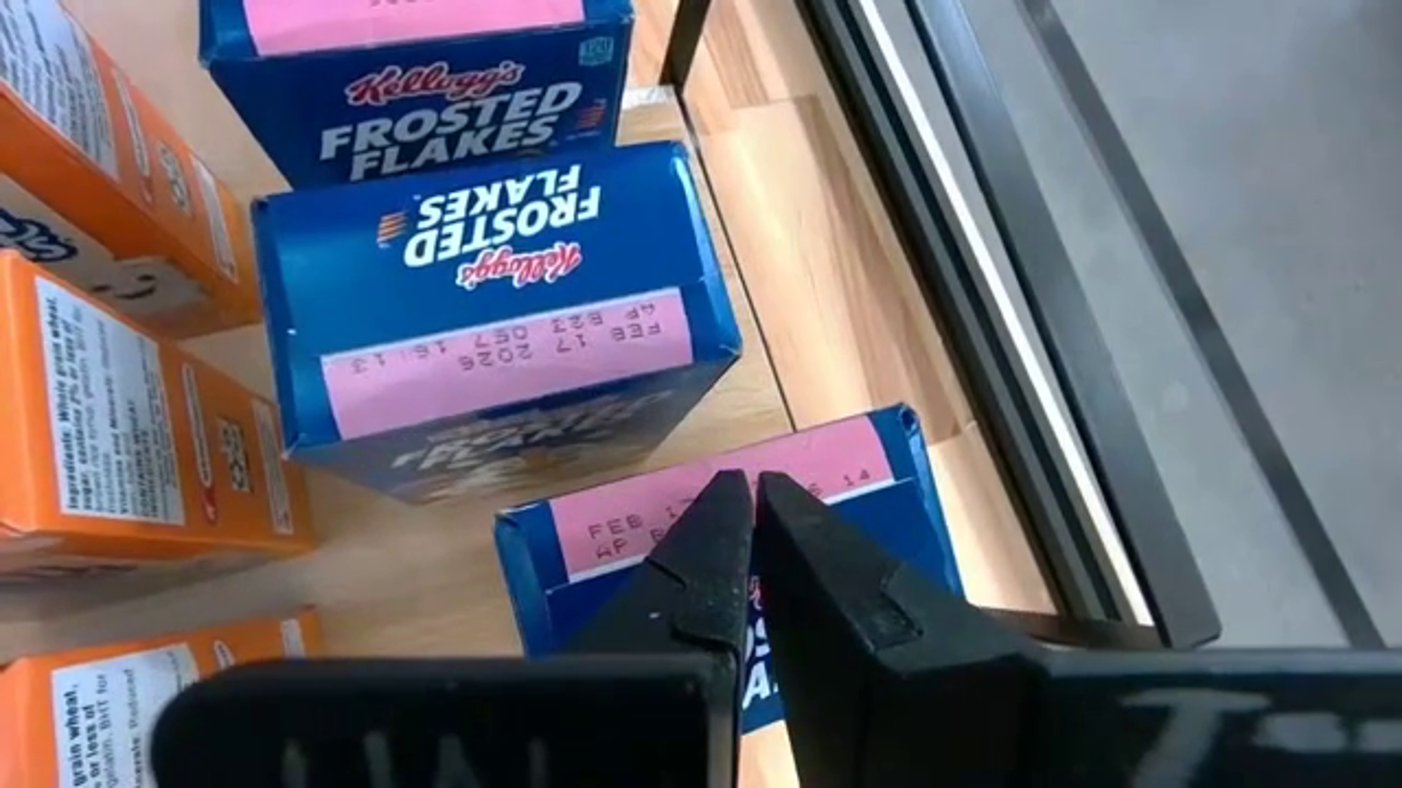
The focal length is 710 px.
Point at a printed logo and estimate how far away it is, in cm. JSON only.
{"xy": [397, 84], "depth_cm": 12.9}
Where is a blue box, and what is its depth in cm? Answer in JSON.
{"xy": [504, 331], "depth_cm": 10.8}
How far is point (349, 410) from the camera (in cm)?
10.3
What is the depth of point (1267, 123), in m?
1.625
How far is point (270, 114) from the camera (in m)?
0.128
